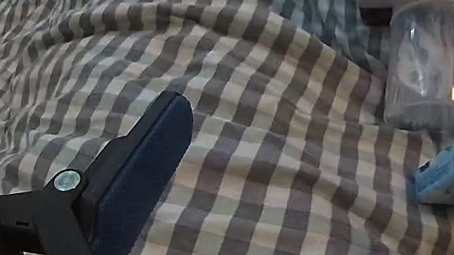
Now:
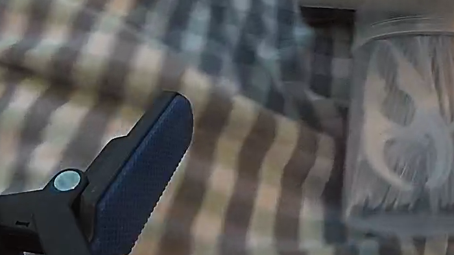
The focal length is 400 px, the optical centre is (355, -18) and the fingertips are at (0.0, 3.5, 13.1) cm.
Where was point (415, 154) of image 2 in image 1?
[429, 78]
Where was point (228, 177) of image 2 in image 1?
[318, 87]
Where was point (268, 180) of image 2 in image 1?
[340, 96]
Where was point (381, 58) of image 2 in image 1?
[409, 30]
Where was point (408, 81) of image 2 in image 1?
[426, 42]
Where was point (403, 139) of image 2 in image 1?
[422, 71]
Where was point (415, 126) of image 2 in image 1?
[429, 64]
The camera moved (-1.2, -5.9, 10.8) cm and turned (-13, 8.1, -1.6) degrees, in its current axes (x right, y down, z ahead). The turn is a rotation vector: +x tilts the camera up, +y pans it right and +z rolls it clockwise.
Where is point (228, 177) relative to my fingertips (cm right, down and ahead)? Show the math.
In image 1: (318, 87)
Lens distortion: too large to triangulate
Estimated depth ≈ 12.0 cm
Right of the camera ≈ -4.3 cm
Down from the camera ≈ 6.7 cm
Offset = (right, down, depth) - fingertips = (-4.3, 6.7, 12.0) - (0.0, 3.5, 13.1) = (-4.3, 3.2, -1.1) cm
Between the fingers? no
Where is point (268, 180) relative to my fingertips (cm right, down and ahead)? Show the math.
In image 1: (340, 96)
Lens distortion: too large to triangulate
Estimated depth ≈ 12.9 cm
Right of the camera ≈ -3.1 cm
Down from the camera ≈ 7.1 cm
Offset = (right, down, depth) - fingertips = (-3.1, 7.1, 12.9) - (0.0, 3.5, 13.1) = (-3.1, 3.6, -0.2) cm
Between the fingers? no
